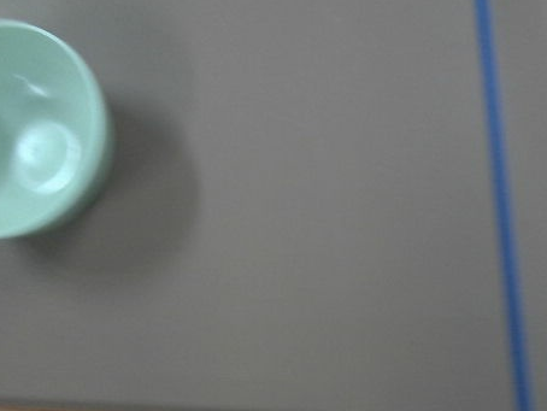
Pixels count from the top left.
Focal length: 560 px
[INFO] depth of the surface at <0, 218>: 38 centimeters.
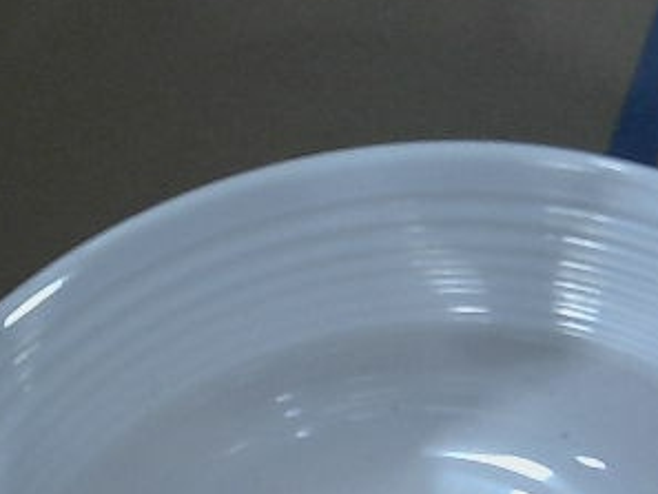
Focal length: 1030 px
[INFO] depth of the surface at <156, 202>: 18 centimeters.
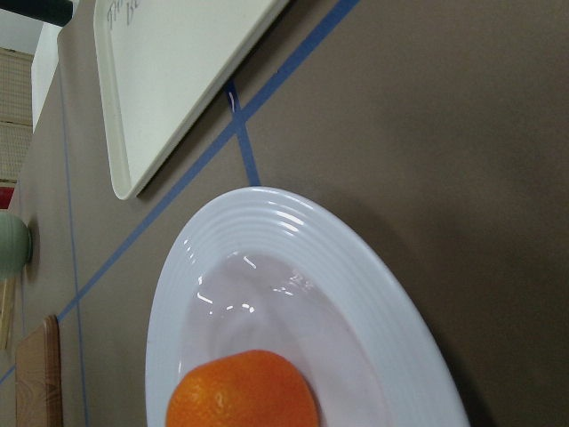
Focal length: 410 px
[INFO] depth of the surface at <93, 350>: 47 centimeters.
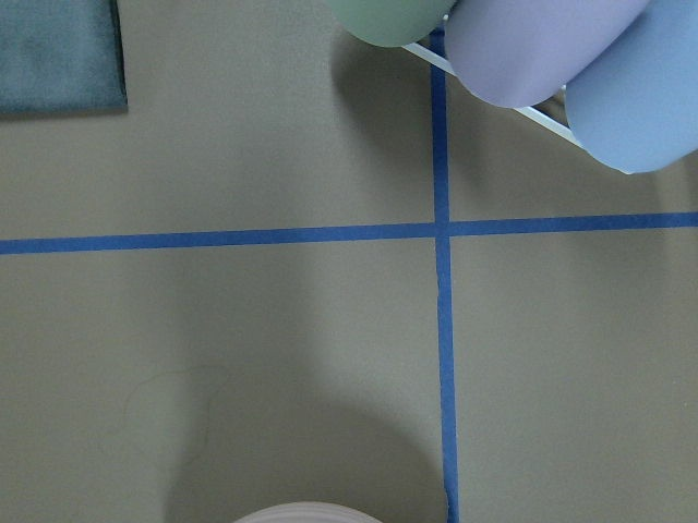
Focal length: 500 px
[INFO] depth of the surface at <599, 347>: 35 centimeters.
